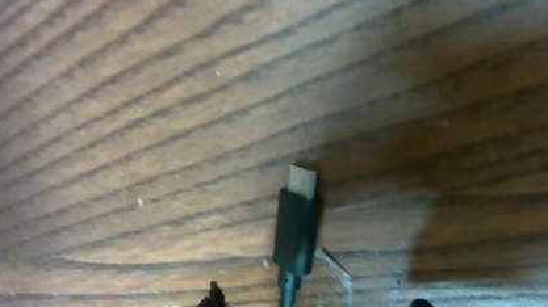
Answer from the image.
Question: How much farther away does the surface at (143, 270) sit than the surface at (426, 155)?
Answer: 49 mm

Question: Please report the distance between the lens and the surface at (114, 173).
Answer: 138 mm

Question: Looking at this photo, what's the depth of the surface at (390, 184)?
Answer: 100 mm

